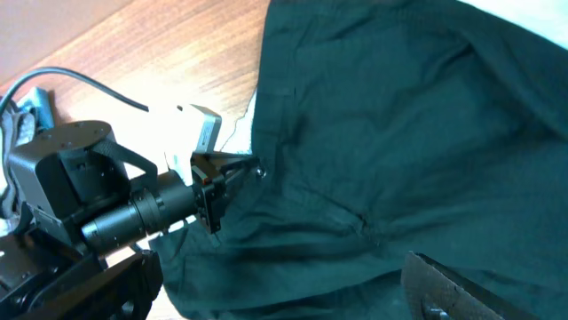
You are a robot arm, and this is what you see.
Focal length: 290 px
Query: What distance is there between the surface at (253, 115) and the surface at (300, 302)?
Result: 24.7 centimeters
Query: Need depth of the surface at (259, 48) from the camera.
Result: 41.0 centimeters
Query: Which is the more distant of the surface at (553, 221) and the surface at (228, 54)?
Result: the surface at (228, 54)
